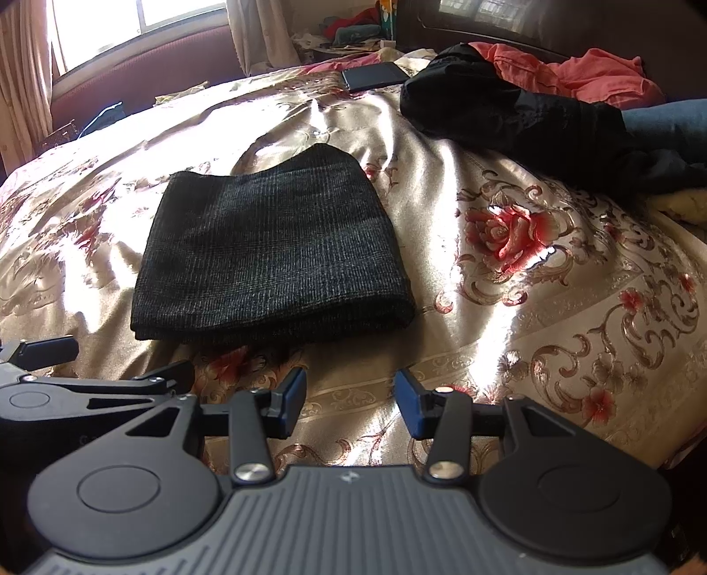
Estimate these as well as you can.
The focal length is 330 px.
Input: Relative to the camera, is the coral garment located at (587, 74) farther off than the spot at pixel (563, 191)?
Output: Yes
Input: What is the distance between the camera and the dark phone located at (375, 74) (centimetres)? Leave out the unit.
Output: 77.8
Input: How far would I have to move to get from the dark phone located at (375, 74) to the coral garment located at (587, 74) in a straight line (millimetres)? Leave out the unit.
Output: 576
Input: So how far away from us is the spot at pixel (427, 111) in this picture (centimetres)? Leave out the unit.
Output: 40.1
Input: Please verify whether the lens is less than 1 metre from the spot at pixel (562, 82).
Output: Yes
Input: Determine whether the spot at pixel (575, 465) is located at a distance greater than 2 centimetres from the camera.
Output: Yes
